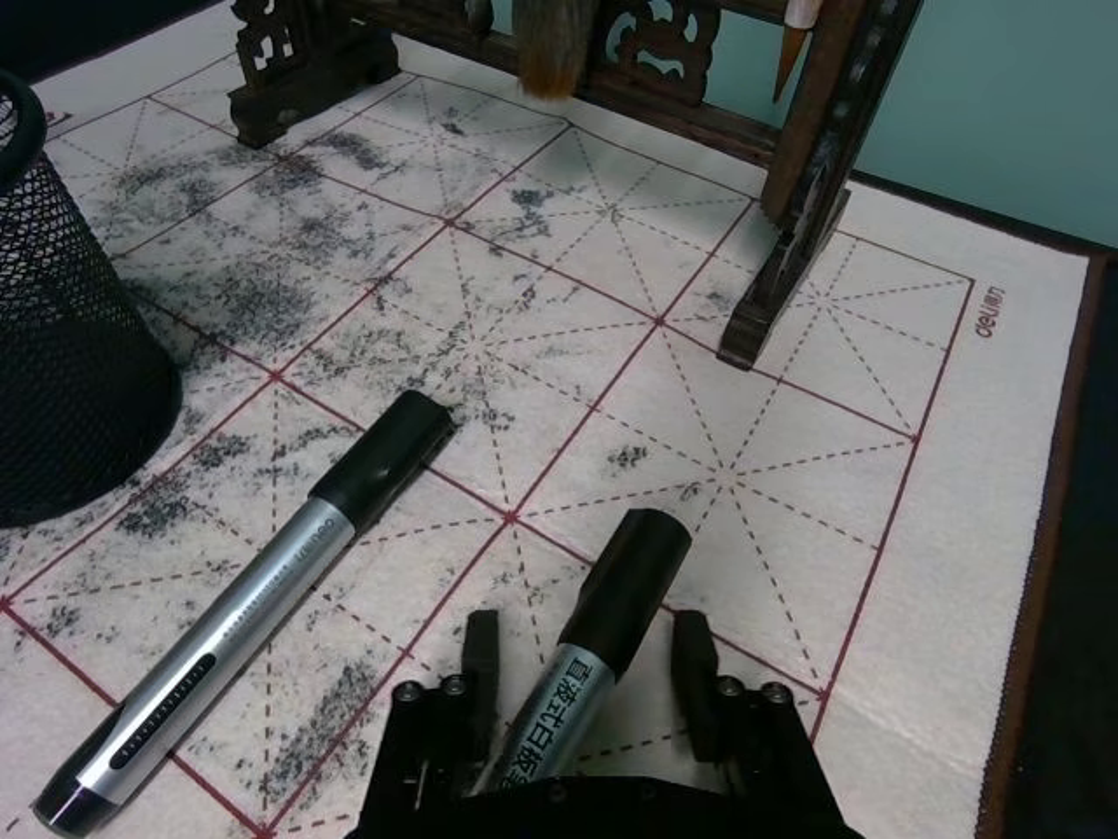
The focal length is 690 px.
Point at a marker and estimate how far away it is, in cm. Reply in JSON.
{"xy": [130, 743], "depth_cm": 15.7}
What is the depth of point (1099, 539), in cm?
21.0
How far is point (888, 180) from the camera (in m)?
0.334
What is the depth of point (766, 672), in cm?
18.4
